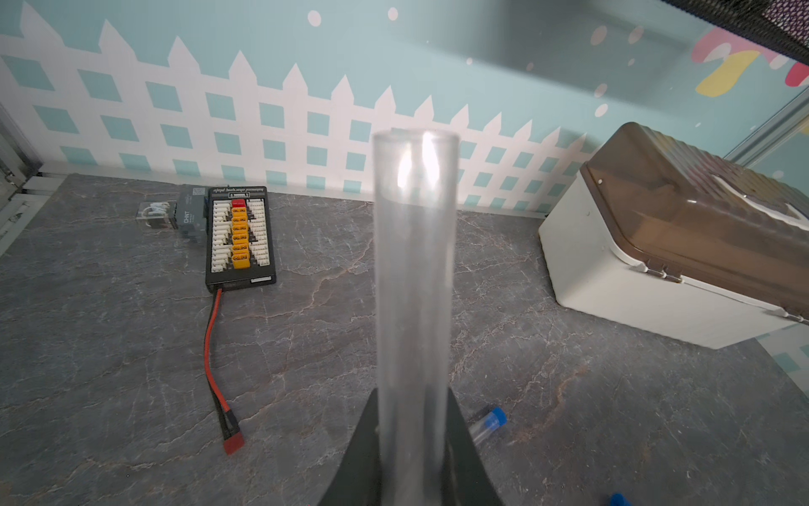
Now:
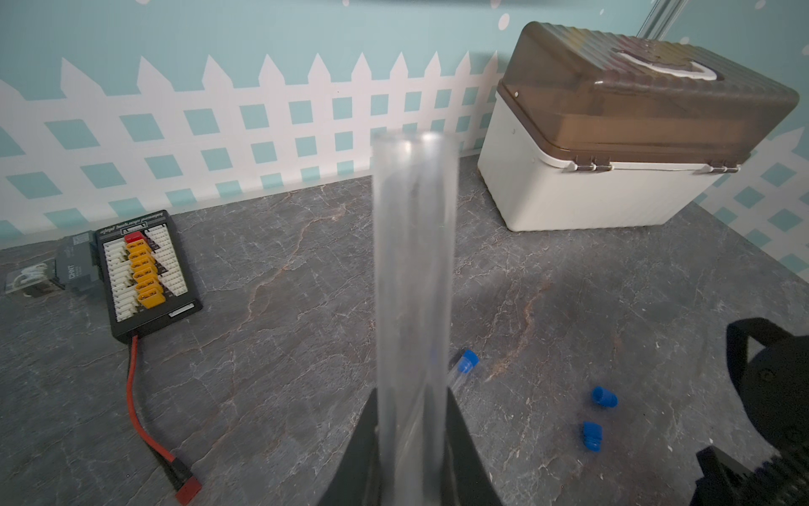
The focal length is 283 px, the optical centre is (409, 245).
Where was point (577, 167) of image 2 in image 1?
[646, 270]
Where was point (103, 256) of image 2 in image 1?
[211, 211]
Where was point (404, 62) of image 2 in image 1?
[500, 121]
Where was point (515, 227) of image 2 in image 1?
[564, 302]
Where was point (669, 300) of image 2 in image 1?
[709, 431]
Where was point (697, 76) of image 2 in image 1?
[792, 222]
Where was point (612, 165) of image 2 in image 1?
[683, 278]
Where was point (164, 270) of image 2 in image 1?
[255, 239]
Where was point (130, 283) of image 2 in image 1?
[226, 242]
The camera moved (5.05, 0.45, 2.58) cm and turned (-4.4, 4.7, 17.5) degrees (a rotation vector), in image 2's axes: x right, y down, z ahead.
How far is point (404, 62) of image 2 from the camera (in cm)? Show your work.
Same point in image 1: (500, 121)
Lens distortion: small, but non-square pixels can throw off triangulation
Estimated depth: about 42.3 cm
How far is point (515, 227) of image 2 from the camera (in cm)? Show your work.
Same point in image 1: (564, 302)
Lens distortion: small
With the camera's turn undone = (564, 302) rotated by (4.4, -4.7, -17.5) degrees = (541, 235)
Shift in x = 541 - 515 = 26 px
Pixels from centre = 541 - 409 = 132 px
Depth = (focal length * move right - pixels from centre * move ahead) / shift = (283 * 5.05 - 132 * 2.58) / 26 = (1429.15 - 340.56) / 26 = 1088.59 / 26 = 41.9 cm
